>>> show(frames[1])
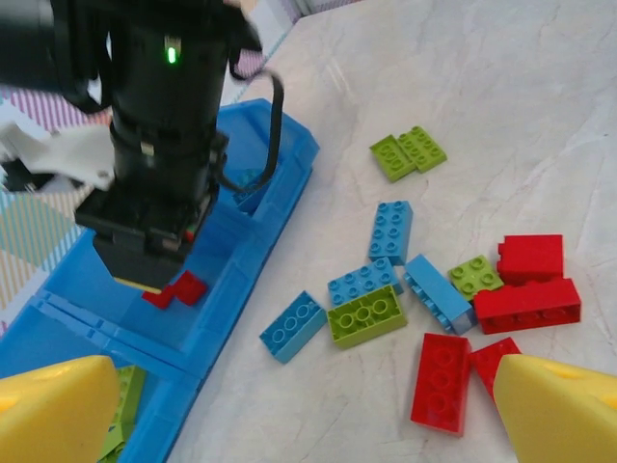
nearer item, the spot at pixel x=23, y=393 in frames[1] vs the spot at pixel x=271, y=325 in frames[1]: the spot at pixel x=23, y=393 in frames[1]
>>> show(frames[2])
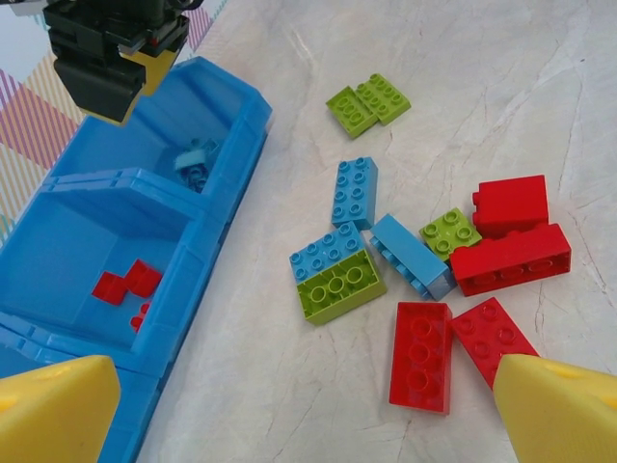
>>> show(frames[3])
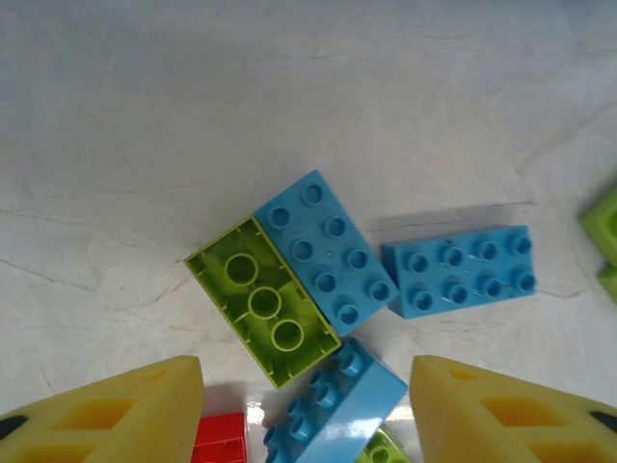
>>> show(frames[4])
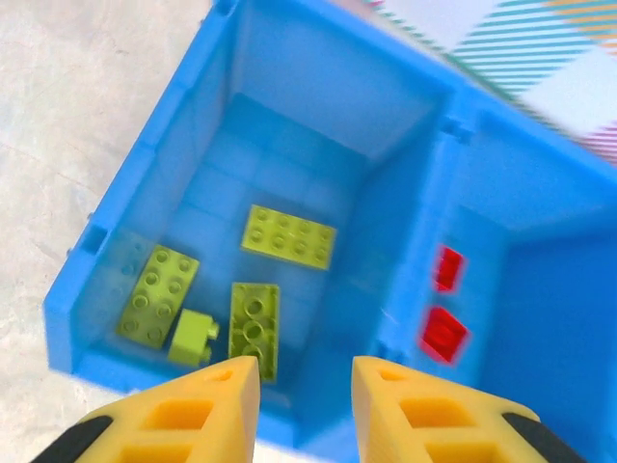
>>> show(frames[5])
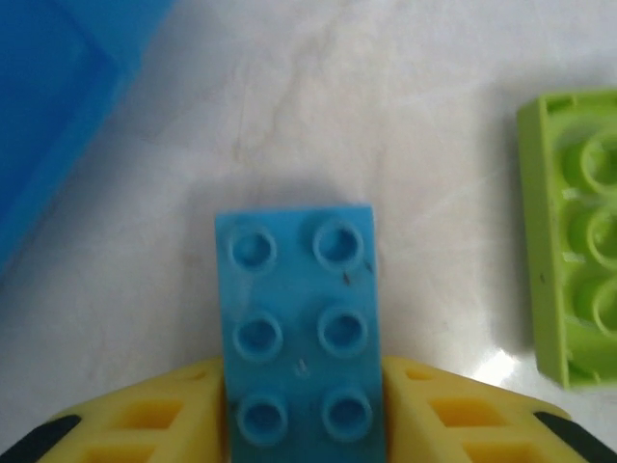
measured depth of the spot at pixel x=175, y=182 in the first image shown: 22.3 centimetres
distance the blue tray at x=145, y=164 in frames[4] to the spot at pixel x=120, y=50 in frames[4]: 17.7 centimetres
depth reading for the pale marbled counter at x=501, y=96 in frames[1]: 41.8 centimetres
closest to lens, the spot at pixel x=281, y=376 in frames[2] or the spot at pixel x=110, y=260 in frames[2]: the spot at pixel x=281, y=376 in frames[2]
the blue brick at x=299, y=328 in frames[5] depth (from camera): 7.3 centimetres
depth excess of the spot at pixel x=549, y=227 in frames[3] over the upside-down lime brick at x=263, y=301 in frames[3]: 3.9 centimetres
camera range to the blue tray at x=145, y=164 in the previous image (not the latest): 16.9 centimetres
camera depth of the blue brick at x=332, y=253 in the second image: 30.3 centimetres
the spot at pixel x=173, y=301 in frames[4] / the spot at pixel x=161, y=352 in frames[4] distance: 3.3 centimetres
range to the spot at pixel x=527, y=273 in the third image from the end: 16.5 centimetres
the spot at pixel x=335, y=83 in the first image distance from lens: 61.2 centimetres
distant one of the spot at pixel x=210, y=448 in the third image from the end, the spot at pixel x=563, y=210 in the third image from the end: the spot at pixel x=563, y=210 in the third image from the end
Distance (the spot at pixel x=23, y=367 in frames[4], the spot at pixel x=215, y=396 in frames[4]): 23.6 centimetres
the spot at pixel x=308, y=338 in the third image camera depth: 15.7 centimetres
